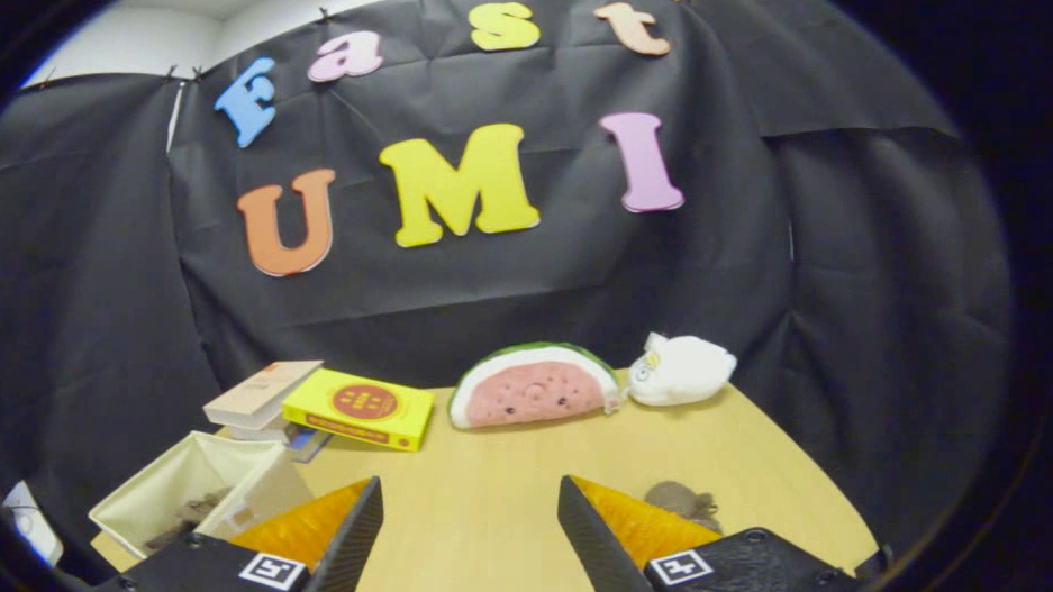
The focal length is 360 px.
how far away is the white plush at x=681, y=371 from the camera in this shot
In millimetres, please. 559 millimetres
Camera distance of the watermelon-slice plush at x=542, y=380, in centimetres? 60.6 centimetres
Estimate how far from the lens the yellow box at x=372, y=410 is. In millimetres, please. 627 millimetres
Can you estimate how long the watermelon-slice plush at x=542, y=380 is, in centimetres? 28.7 centimetres
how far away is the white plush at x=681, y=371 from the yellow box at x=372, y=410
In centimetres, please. 56.1 centimetres
